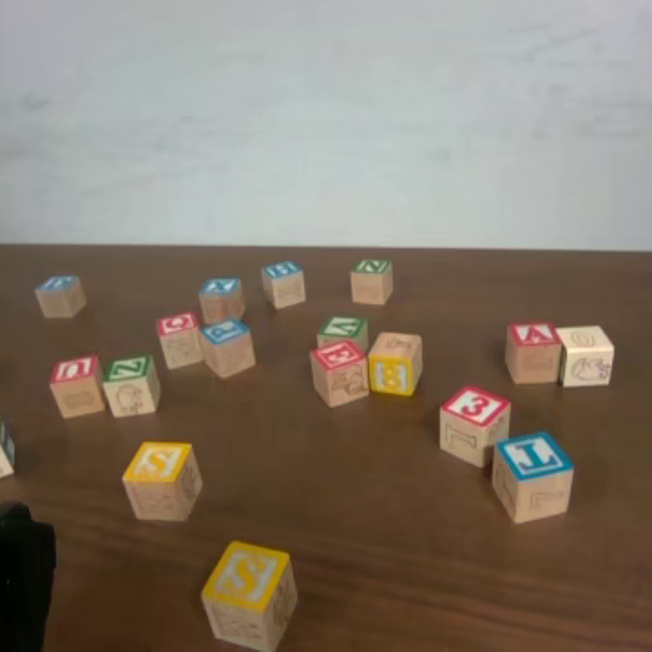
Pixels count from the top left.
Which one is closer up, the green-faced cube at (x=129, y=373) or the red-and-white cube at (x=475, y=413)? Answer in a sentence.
In the comparison between the green-faced cube at (x=129, y=373) and the red-and-white cube at (x=475, y=413), the closer to the camera is the red-and-white cube.
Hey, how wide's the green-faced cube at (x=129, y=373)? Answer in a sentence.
The real width of the green-faced cube at (x=129, y=373) is roughly 3.7 cm.
